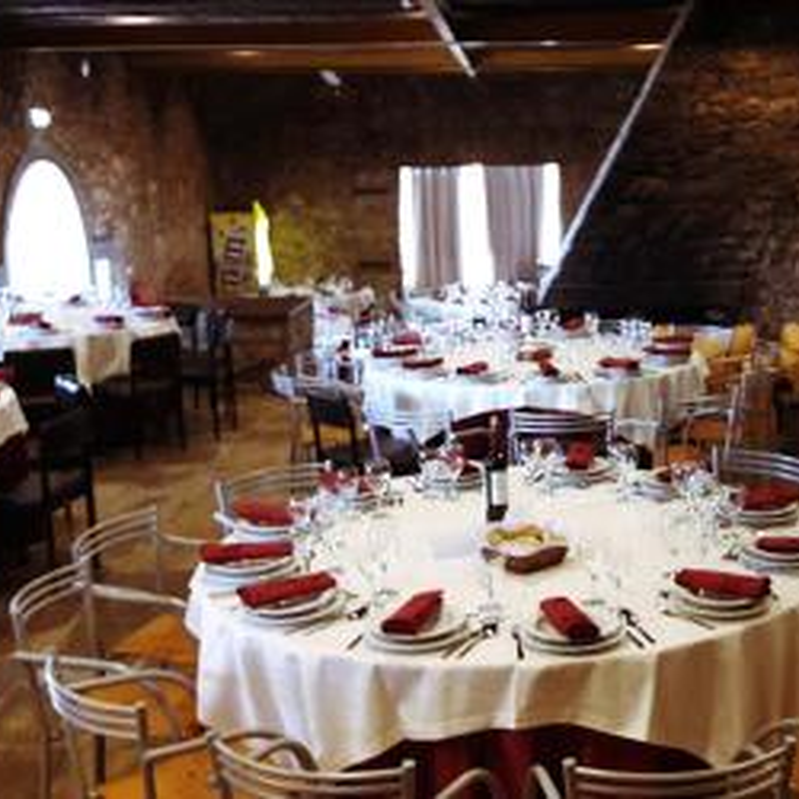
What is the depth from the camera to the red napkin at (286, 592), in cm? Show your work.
Edge pixels: (238, 597), (336, 581)
Actual span parallel to the image plane: about 27.0 cm
Apparent span = sqrt((336 - 238)^2 + (597 - 581)^2) = 99 px
Focal length: about 1310 px
Depth = focal length * actual span / apparent span = 1310 * 27.0 / 99 = 357.3 cm
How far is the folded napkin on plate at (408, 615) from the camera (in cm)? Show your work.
Edge pixels: (388, 634), (442, 591)
Actual span parallel to the image plane: about 17.6 cm
Apparent span = sqrt((442 - 388)^2 + (634 - 591)^2) = 69 px
Depth = focal length * actual span / apparent span = 1310 * 17.6 / 69 = 334.1 cm
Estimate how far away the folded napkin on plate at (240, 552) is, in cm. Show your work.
Edge pixels: (198, 552), (294, 550)
Actual span parallel to the image plane: about 28.1 cm
Apparent span = sqrt((294 - 198)^2 + (552 - 550)^2) = 96 px
Depth = focal length * actual span / apparent span = 1310 * 28.1 / 96 = 383.4 cm
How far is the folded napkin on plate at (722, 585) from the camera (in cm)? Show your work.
Edge pixels: (673, 578), (770, 589)
Actual span parallel to the image plane: about 26.5 cm
Apparent span = sqrt((770 - 673)^2 + (589 - 578)^2) = 98 px
Depth = focal length * actual span / apparent span = 1310 * 26.5 / 98 = 354.2 cm
